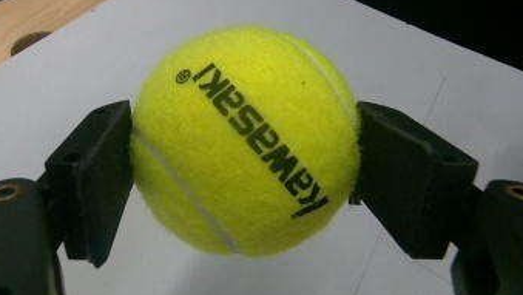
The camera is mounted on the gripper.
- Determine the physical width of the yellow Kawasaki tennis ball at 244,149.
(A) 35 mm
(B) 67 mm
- (B)
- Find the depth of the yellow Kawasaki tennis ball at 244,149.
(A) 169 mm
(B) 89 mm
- (B)
